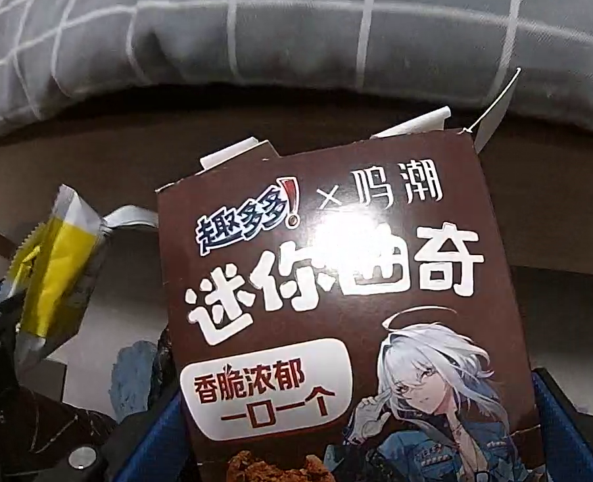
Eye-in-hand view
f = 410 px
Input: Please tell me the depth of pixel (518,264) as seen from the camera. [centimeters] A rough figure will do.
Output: Approximately 31 centimeters.
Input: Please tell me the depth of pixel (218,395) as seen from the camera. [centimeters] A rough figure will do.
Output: Approximately 9 centimeters.
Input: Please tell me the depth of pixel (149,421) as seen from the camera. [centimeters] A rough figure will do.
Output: Approximately 9 centimeters.
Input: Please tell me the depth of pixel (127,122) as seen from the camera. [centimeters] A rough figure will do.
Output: Approximately 24 centimeters.
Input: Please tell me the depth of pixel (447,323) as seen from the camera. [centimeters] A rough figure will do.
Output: Approximately 9 centimeters.
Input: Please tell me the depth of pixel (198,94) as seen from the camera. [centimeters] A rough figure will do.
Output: Approximately 22 centimeters.
